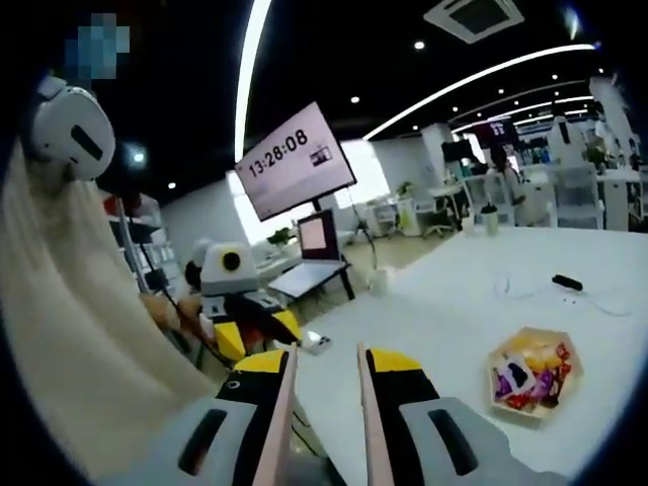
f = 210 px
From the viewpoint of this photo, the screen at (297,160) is 803 mm away.
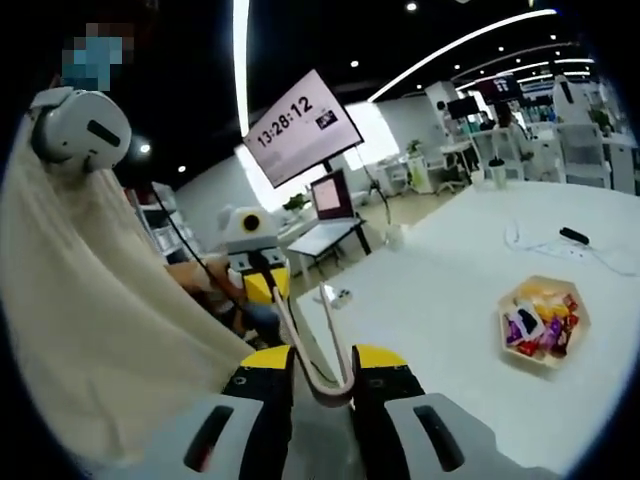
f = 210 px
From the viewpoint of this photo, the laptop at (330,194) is 1007 mm away.
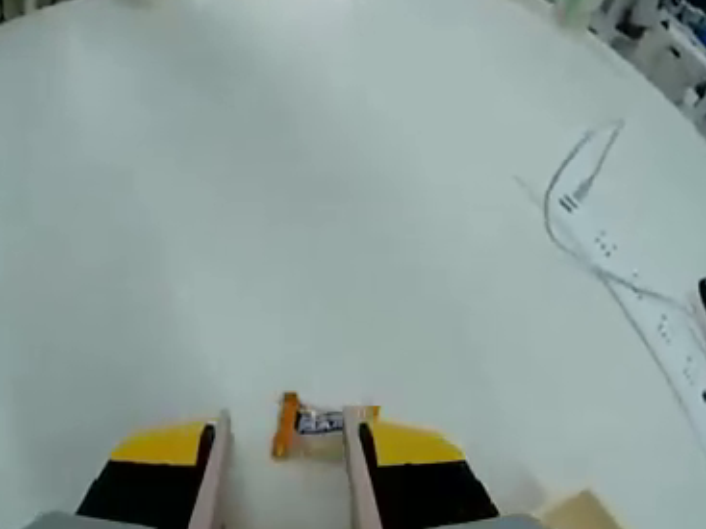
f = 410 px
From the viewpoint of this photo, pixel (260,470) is 142 mm away.
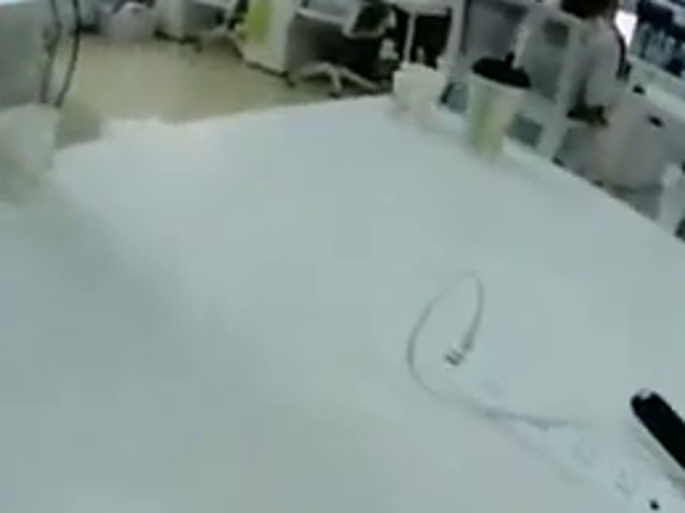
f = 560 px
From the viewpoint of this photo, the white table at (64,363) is 335 mm away.
